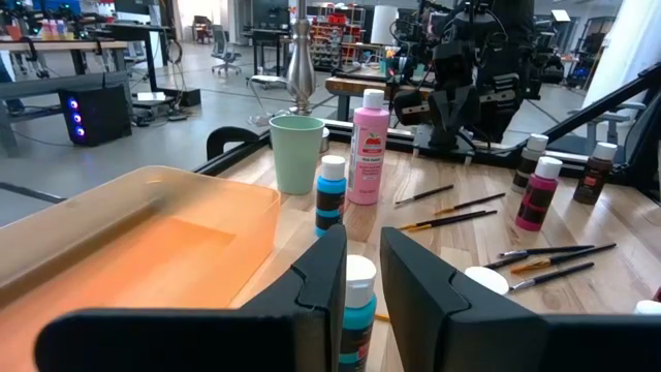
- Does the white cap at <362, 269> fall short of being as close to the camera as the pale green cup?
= no
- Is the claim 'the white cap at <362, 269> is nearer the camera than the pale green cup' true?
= yes
